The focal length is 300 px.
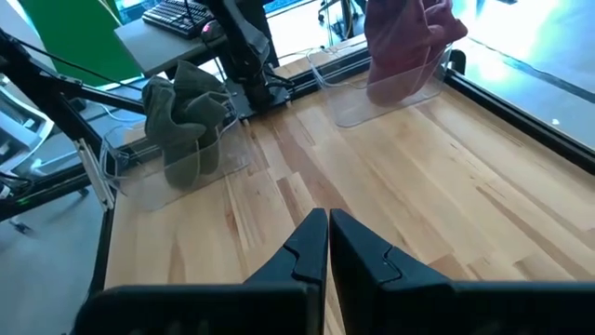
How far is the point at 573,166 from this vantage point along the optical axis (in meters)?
0.441

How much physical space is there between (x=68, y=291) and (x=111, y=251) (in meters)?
1.418

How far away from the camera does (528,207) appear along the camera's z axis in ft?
1.355

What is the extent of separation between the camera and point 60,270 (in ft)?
5.427

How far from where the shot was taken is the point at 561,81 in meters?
1.811

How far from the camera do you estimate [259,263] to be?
448mm

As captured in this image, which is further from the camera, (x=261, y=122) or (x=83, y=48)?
(x=83, y=48)

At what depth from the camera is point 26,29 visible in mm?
2562

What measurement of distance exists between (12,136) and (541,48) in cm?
346.8

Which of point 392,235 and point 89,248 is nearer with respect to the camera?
point 392,235

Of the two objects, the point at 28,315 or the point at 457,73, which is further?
the point at 28,315

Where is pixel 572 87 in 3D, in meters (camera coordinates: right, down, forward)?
(1.577, -0.472, 1.756)

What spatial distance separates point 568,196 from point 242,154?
519mm

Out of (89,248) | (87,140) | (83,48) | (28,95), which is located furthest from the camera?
(83,48)

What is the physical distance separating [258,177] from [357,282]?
0.510 metres

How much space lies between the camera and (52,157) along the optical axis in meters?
2.222

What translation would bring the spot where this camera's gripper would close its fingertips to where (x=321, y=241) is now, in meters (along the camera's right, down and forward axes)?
(-0.006, 0.000, -0.031)

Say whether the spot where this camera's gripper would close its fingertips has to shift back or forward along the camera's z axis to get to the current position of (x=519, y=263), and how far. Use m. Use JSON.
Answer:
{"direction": "forward", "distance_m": 0.258}

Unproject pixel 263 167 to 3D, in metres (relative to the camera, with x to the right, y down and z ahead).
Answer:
(-0.078, -0.001, 0.589)

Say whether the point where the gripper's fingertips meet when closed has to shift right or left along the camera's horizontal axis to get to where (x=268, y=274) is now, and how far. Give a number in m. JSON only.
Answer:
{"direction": "left", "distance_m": 0.018}

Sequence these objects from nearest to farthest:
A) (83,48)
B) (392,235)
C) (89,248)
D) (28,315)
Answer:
(392,235), (28,315), (89,248), (83,48)

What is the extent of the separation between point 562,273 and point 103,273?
0.657 m

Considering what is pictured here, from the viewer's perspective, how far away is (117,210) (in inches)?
23.55

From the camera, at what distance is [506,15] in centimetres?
246.8

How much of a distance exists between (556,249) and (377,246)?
1.387ft

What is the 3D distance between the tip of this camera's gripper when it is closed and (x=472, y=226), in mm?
381

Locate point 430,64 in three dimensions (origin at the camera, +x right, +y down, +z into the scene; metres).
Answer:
(0.237, -0.193, 0.559)
